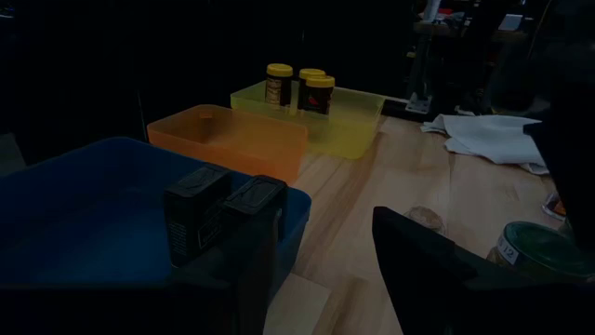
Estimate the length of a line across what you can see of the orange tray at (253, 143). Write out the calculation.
Physical size ≈ 20.2 cm
Edges: (156, 121), (301, 156)
Apparent size = √((301 − 156)² + (156 − 121)²) = 149 px
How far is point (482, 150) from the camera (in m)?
0.556
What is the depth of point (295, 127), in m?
0.433
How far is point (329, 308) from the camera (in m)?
0.258
